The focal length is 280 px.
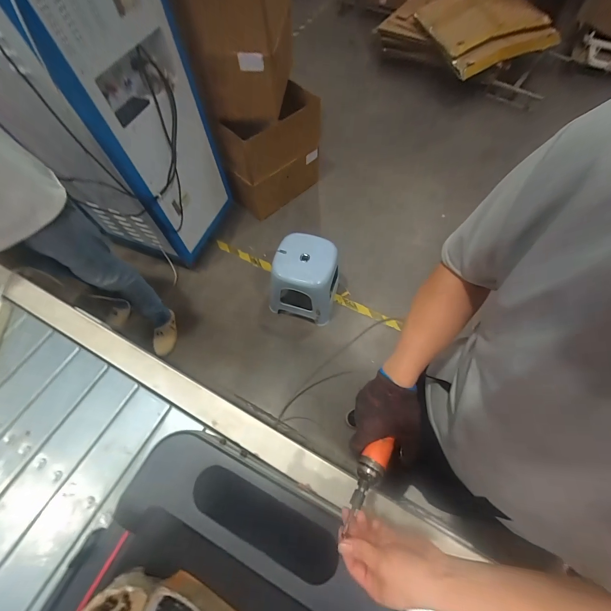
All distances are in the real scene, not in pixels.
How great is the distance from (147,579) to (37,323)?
0.714m

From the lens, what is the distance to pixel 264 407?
142.6 centimetres

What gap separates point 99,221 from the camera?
1.587 metres

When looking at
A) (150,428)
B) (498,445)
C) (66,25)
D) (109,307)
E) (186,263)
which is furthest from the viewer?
(186,263)

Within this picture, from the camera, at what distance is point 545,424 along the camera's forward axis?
0.262 metres

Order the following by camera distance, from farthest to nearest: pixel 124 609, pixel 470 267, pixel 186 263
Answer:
1. pixel 186 263
2. pixel 124 609
3. pixel 470 267

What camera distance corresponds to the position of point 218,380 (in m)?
1.453

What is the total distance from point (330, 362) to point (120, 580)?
1.163m

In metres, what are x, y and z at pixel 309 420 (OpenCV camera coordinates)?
(0.020, 0.574, 1.414)

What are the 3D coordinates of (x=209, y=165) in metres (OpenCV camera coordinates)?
(-0.511, -0.744, 1.506)

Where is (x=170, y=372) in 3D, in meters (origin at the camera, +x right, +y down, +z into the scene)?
(-0.337, 0.168, 0.708)

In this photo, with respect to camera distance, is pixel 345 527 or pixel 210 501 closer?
pixel 345 527

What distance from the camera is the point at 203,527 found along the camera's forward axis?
486mm

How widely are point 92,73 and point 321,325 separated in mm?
1313

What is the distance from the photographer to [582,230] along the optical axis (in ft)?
0.700

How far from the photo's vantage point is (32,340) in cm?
76.9

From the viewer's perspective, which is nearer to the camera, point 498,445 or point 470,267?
point 498,445

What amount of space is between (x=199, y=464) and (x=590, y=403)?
555 millimetres

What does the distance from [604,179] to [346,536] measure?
0.480 m

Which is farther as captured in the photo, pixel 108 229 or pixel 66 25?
pixel 108 229

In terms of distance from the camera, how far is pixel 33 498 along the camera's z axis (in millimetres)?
611

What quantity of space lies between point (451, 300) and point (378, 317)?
46.53 inches

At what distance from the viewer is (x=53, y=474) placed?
0.631m
